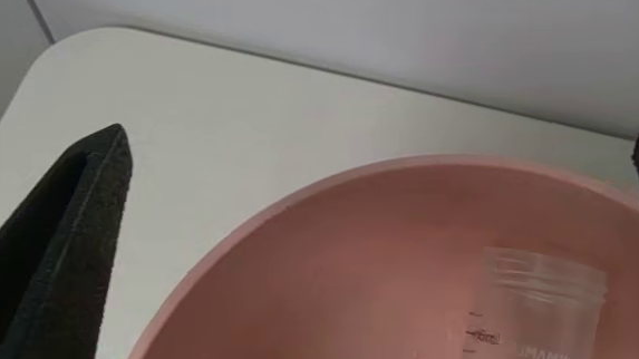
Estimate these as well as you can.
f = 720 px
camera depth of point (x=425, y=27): 24 centimeters
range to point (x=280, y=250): 17 centimeters
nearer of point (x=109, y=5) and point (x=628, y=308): Point (x=628, y=308)
